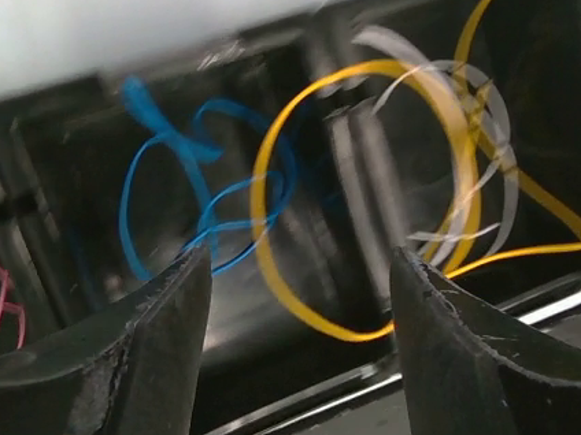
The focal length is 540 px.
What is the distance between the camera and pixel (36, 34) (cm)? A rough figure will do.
24 centimetres.

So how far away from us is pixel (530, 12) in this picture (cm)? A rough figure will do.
24 centimetres.

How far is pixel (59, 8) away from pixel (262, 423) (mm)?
211 millimetres.

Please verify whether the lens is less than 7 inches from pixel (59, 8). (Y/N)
N.

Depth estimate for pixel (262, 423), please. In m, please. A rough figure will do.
0.25 metres.

